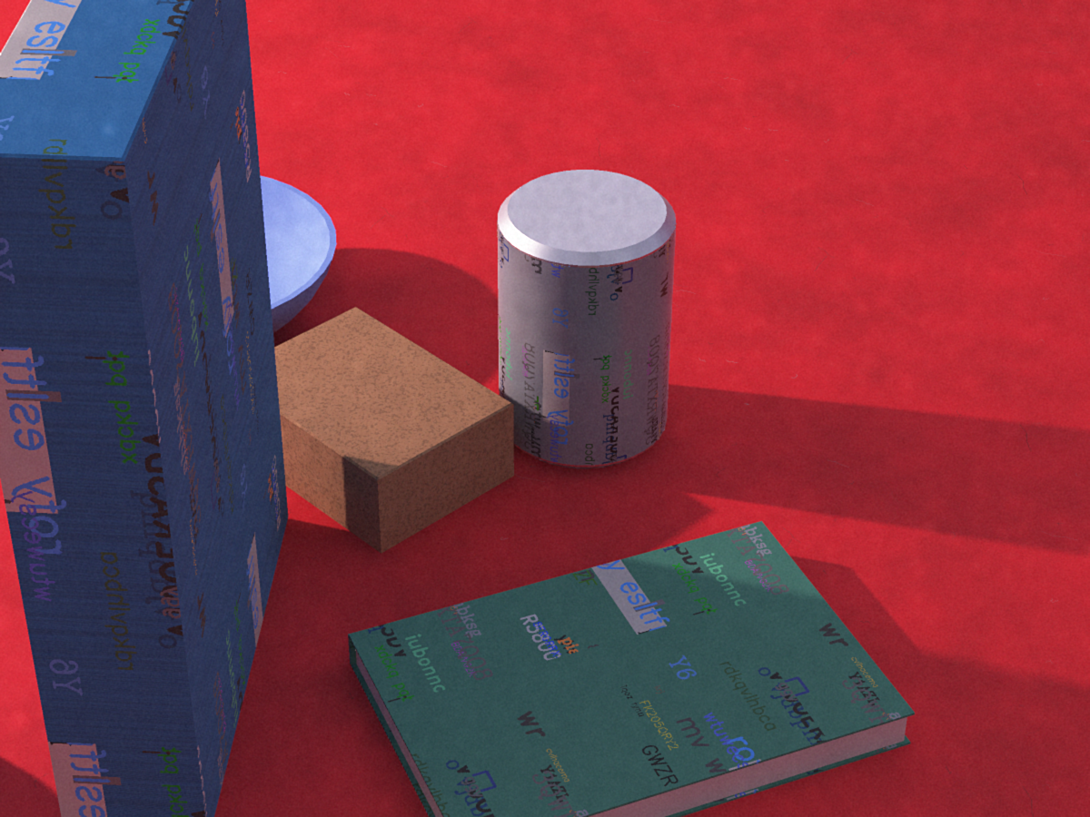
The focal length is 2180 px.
Q: how far away is pixel (x=68, y=248) from the camera in this shot
Reply in plain English.
A: 24.4 inches.
Q: depth of the can at (x=585, y=316)
Reply in plain English.
A: Close to 34.9 inches.
Q: From the can at (x=585, y=316), how far is the book at (x=629, y=687)? Reply in plain English.
A: Approximately 6.4 inches.
Q: between the box at (x=385, y=429) and pixel (x=187, y=40) which is further from camera
Reply in plain English.
A: The box at (x=385, y=429) is the farther one.
Q: How far do you reckon pixel (x=187, y=40) is from pixel (x=67, y=296)? Reply in plain English.
A: About 3.9 inches, straight-line.
